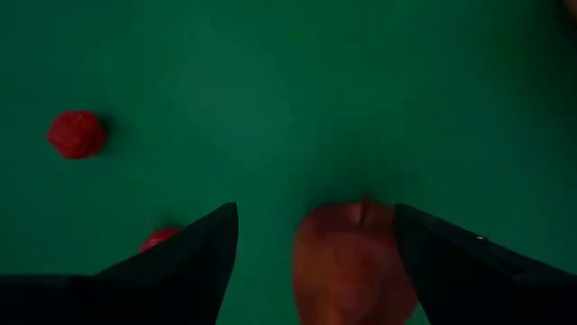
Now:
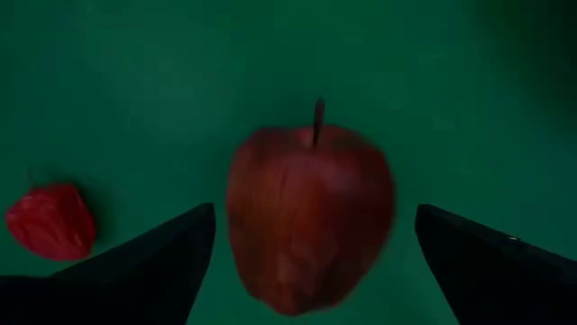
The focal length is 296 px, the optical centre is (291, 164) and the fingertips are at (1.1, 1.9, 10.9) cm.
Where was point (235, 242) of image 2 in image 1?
[298, 297]
